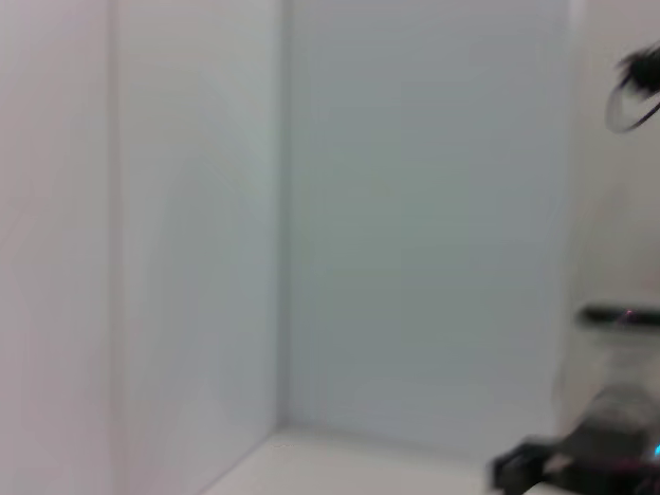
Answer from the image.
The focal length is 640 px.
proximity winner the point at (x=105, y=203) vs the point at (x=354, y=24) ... the point at (x=105, y=203)
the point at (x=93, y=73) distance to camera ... 64.3 cm
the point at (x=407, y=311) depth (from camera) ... 96.4 cm
